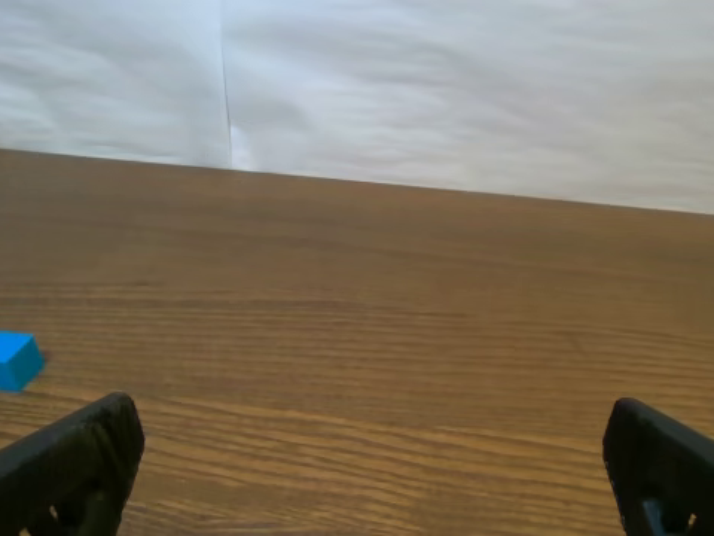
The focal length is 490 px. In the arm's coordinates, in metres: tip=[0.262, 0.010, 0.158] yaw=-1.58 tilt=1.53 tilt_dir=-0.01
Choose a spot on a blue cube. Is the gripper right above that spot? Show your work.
Blue cube: at (6, 359)
Where the gripper would land: below the picture
Offset right in the picture ≈ -0.221 m
Offset up in the picture ≈ 0.156 m
Picture right, in the arm's axes = (cos(yaw), sin(yaw)) = (cos(-1.58), sin(-1.58)) = (-0.009, -1.000)
Picture up, in the arm's axes = (-sin(yaw), cos(yaw)) = (1.000, -0.009)
Move = offset right · picture right + offset up · picture up = -0.221 · (-0.009, -1.000) + 0.156 · (1.000, -0.009) = (0.158, 0.220) m
New position = tip + move = (0.262, 0.010) + (0.158, 0.220) = (0.420, 0.230) m
Length of the move = √(0.158² + 0.220²) = 0.271 m
Lined up (within 0.02 m)? 0.271 ≥ 0.02, so no
